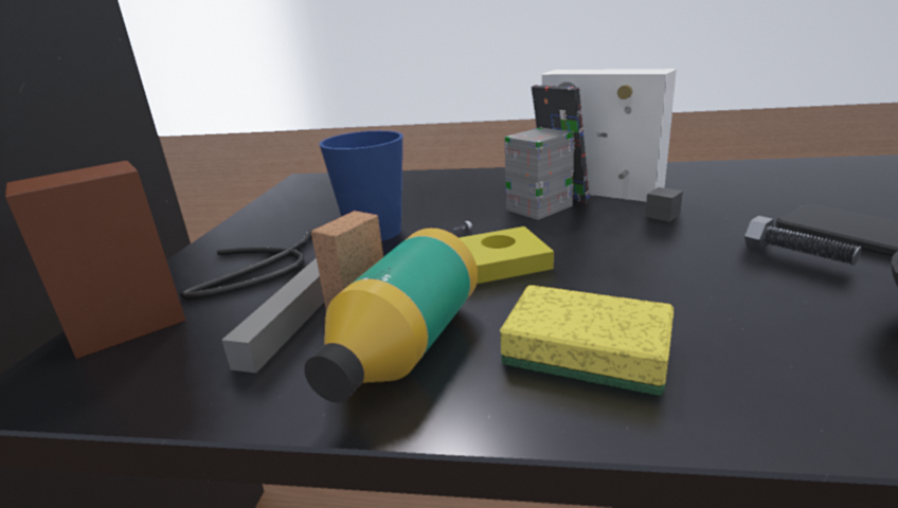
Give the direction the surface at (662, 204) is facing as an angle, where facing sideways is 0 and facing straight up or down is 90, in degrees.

0 deg

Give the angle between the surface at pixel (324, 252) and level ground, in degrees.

90 deg

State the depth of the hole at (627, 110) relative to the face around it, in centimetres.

1 cm

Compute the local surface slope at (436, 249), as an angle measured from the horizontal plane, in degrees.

26 deg

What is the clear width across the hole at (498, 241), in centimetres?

3 cm

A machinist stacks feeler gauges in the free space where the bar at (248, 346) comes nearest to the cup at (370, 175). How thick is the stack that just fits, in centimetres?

4 cm

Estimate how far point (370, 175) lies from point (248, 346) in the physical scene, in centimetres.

22 cm

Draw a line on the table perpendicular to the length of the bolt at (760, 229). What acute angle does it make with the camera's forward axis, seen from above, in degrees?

51 deg

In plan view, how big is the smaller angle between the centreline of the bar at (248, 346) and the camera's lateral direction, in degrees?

75 deg

